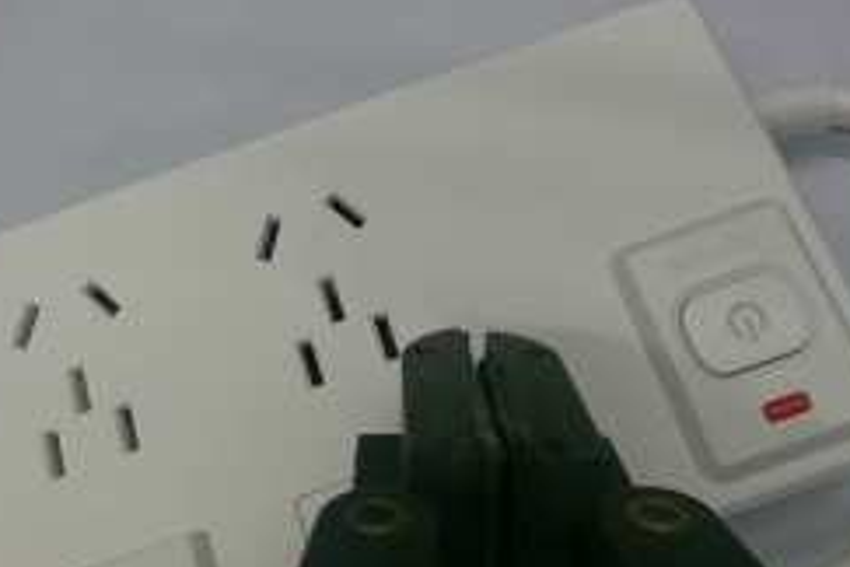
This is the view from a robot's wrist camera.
Q1. Suppose the power strip leans over sideways onto the power button @ (746,320). Which side of the power strip should be propped, left or right, camera's view?
(a) left
(b) right
A1. (b) right

Q2. If the power button @ (746,320) is pushed straight away from the power strip, which way does the power button @ (746,320) slide in the image, right or left?
(a) right
(b) left
A2. (a) right

